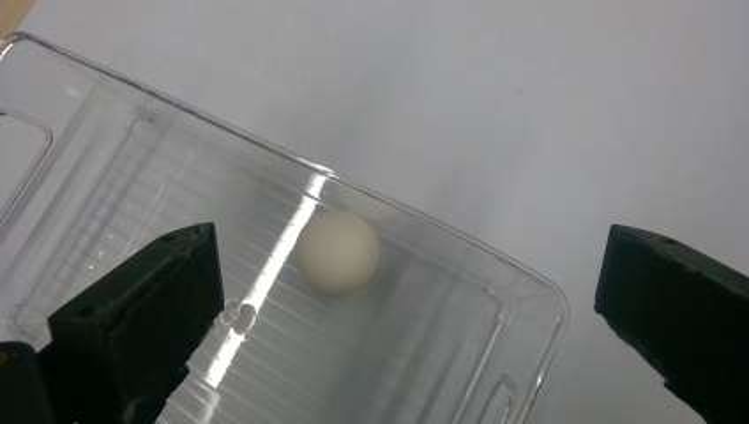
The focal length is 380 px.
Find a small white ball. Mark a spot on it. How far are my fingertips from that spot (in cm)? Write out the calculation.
Where the fingertips would meet: pixel (407, 237), depth ≈ 11.4 cm
Small white ball: pixel (336, 249), depth ≈ 18.2 cm
Ahead = object depth - fingertip depth = 18.2 - 11.4 = 6.8 cm
Right of the fingertips ≈ -2.8 cm
Down from the fingertips ≈ 1.0 cm
Total distance = √(ahead² + right² + down²) = √(6.8² + (-2.8)² + 1.0²) = 7.4 cm
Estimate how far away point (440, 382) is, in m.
0.196
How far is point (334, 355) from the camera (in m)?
0.205
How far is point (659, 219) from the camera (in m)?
0.198
